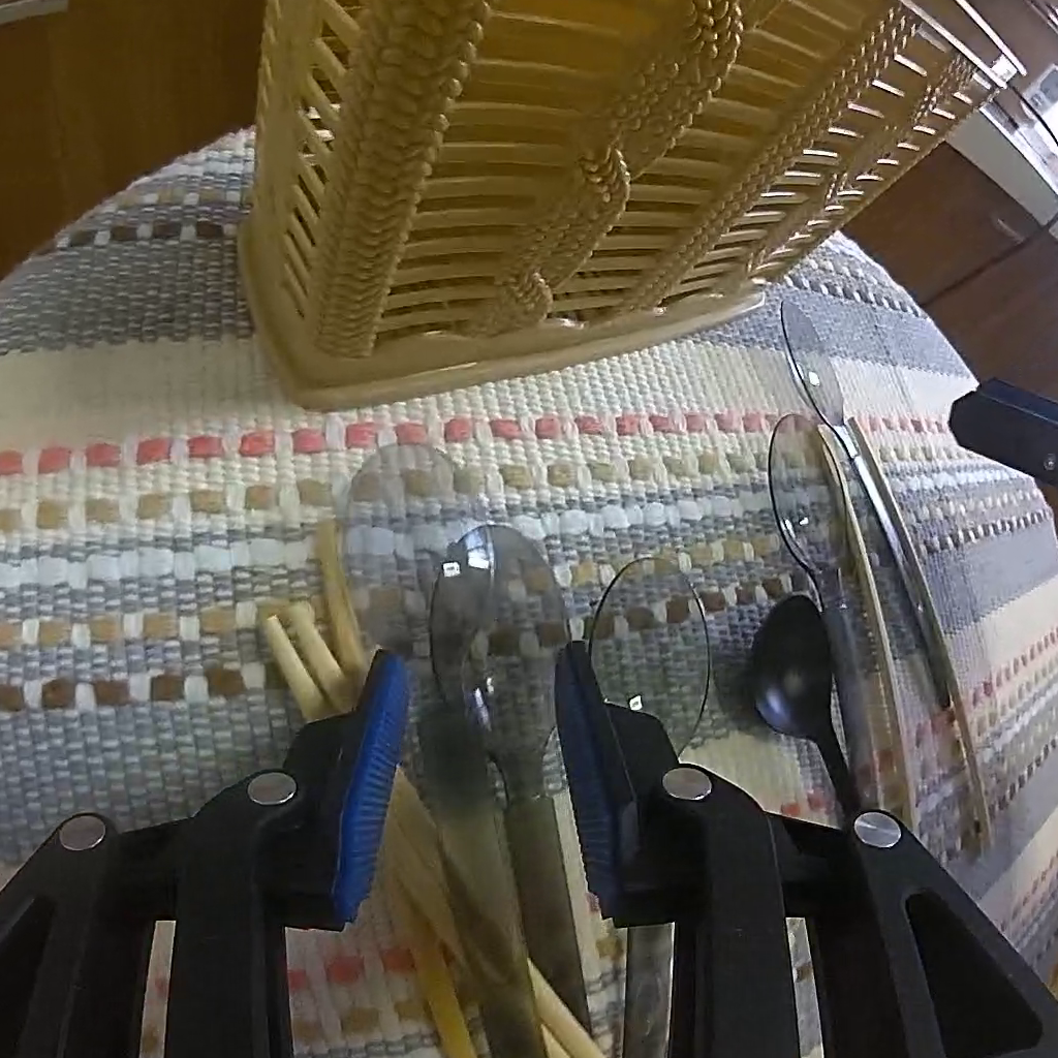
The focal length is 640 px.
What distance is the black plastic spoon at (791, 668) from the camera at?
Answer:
It's about 15.8 centimetres away.
